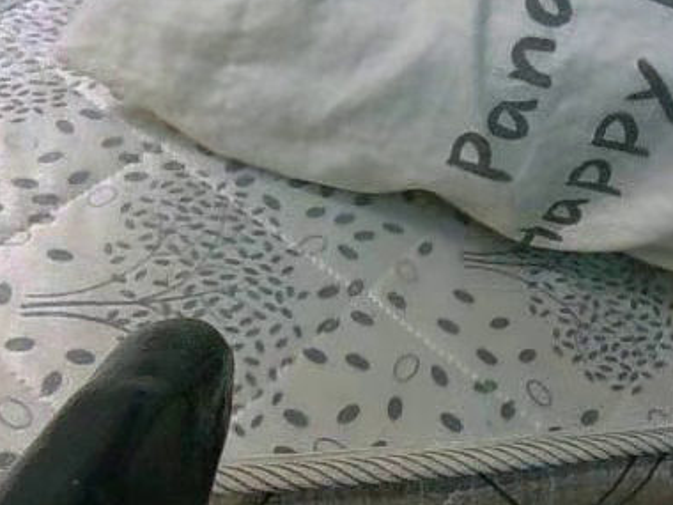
From this vantage point, how far off is pixel x=399, y=406 (cm)?
=> 23.9 cm
how far away is pixel x=149, y=54 from pixel x=425, y=498
(Unit: cm)
=> 18.1 cm
What's the distance to pixel x=402, y=309 from the camera position (cm)?
=> 26.3 cm
Depth-wise, pixel x=604, y=31 or pixel x=149, y=54: which comes first?
=> Pixel x=604, y=31
